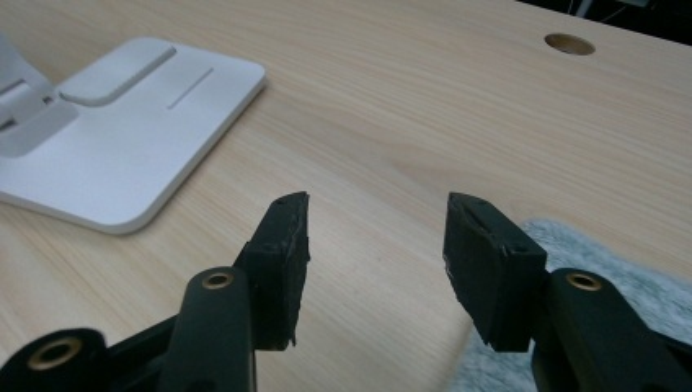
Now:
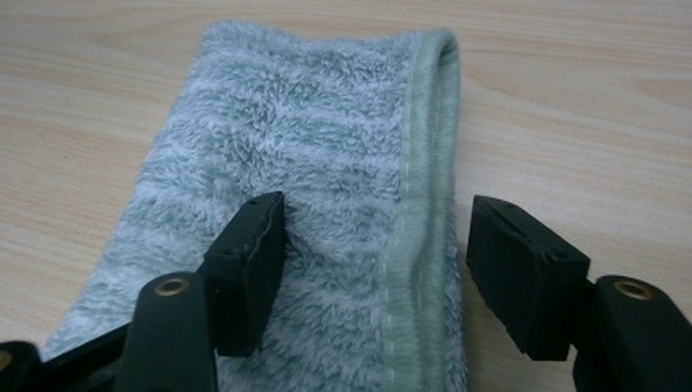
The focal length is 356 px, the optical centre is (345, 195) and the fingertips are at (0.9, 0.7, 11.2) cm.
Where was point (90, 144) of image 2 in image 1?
[397, 256]
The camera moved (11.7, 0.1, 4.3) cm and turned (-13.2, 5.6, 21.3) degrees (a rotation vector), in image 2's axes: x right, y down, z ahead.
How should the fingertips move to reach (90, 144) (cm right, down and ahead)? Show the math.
Same point in image 1: (397, 256)
Lens distortion: small
Without the rotation = (397, 256) rotated by (13.2, -5.6, -21.3) degrees = (365, 159)
Shift in x = 365 - 90 = 275 px
Pixels from centre = 365 - 345 = 20 px
Depth = (focal length · move right - pixels from centre · move ahead) / shift = (356 · 11.7 - 20 · 4.3) / 275 = (4165.2 - 86) / 275 = 4079.2 / 275 = 14.8 cm
Right of the camera = (x - centre x) · depth / focal length = (90 - 345) · 14.8 / 356 = -10.6 cm
Down from the camera = (y - centre y) · depth / focal length = (144 - 195) · 14.8 / 356 = -2.1 cm
Offset = (right, down, depth) - fingertips = (-10.6, -2.1, 14.8) - (0.9, 0.7, 11.2) = (-11.5, -2.8, 3.6) cm
Between the fingers? no
